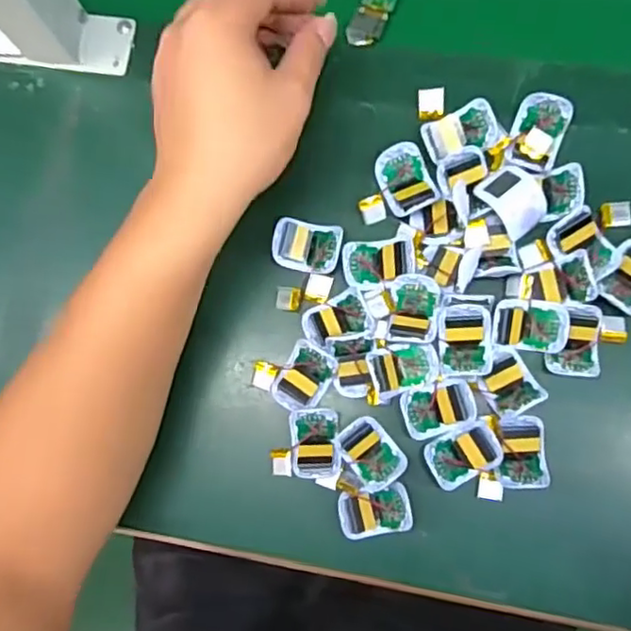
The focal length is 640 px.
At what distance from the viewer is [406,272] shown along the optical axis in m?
0.394

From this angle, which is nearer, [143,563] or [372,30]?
[372,30]

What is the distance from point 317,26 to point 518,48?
18.7 centimetres

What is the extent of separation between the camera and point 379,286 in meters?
0.398

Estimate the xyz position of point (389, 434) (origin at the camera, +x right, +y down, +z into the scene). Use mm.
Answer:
(45, 75, 389)

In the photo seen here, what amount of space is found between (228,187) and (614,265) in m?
0.228

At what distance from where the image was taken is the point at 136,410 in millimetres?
346

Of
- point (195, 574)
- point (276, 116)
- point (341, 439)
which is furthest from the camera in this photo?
point (195, 574)

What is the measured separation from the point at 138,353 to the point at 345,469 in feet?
0.473

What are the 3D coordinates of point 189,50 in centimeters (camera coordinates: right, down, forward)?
(-6.3, -13.0, 33.1)

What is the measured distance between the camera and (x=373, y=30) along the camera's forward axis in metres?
0.438

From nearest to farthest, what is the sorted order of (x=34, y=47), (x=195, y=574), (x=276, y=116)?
(x=276, y=116) < (x=34, y=47) < (x=195, y=574)

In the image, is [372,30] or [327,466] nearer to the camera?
[327,466]

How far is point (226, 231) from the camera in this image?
0.345 meters

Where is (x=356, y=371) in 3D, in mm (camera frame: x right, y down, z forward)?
(25, 35, 389)

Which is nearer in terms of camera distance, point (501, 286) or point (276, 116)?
point (276, 116)

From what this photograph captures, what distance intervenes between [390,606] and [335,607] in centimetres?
4.7

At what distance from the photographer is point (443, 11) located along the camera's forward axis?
489 mm

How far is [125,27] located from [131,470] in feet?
0.968

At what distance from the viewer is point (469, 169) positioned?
40.2cm

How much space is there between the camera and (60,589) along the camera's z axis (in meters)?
0.319

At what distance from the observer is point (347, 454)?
1.258 feet

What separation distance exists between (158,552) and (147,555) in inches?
0.71
